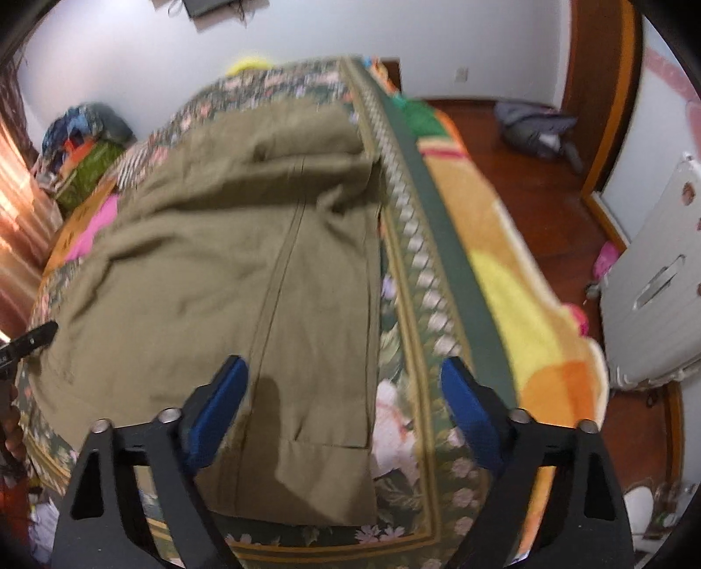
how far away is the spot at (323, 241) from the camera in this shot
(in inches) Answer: 8.4 in
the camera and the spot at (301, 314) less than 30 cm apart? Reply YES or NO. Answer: YES
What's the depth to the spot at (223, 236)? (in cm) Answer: 20.0 cm
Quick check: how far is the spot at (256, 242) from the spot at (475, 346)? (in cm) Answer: 17.2 cm
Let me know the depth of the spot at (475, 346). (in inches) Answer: 6.0 in
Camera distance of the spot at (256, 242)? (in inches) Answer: 7.9 in
